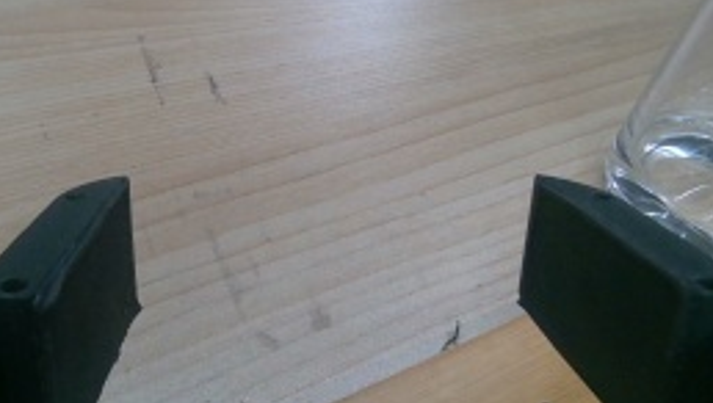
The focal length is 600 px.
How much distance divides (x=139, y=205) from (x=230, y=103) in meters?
0.056

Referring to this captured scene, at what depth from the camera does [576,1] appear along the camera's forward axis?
0.296m

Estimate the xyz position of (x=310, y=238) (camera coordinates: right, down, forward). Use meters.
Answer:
(-0.015, 0.012, 0.188)

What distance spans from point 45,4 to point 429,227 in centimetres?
18.3

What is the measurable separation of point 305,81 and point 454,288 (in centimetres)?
9.8

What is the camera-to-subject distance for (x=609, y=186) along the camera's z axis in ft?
0.733

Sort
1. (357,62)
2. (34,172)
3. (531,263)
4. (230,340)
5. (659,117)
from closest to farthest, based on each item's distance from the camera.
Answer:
(531,263) < (230,340) < (34,172) < (659,117) < (357,62)

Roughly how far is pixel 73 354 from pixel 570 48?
25.4cm

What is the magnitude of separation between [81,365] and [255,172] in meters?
0.135

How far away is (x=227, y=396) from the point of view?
154 millimetres

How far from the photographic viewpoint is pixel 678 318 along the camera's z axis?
7.6 cm

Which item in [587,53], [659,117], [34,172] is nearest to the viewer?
[34,172]

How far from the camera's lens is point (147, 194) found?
0.187 meters

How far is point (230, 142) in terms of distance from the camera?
0.677ft

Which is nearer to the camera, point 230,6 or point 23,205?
point 23,205

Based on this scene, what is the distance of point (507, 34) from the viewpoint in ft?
0.890

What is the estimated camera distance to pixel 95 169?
0.620 ft

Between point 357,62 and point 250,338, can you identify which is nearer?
point 250,338

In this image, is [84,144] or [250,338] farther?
[84,144]

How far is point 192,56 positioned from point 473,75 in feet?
0.373

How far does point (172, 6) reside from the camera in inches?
9.74

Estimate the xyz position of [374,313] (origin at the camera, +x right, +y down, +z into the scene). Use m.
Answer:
(0.004, 0.032, 0.177)

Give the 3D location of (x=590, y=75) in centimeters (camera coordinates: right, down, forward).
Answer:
(9.5, -5.2, 26.2)
